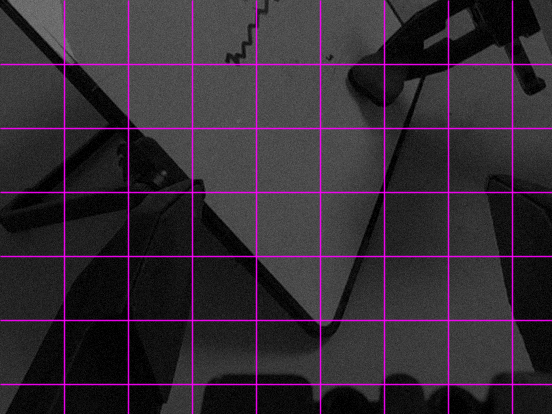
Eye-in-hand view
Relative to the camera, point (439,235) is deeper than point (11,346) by 0.033 m.
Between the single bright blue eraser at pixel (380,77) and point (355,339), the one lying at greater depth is the single bright blue eraser at pixel (380,77).
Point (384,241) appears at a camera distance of 0.158 m.
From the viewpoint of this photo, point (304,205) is 0.136 m away.
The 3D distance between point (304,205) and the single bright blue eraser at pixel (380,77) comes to 0.067 m.
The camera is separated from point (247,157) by 0.126 m.
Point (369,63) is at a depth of 0.174 m.
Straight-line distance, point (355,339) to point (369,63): 0.097 m.
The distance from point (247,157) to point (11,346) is 0.075 m.
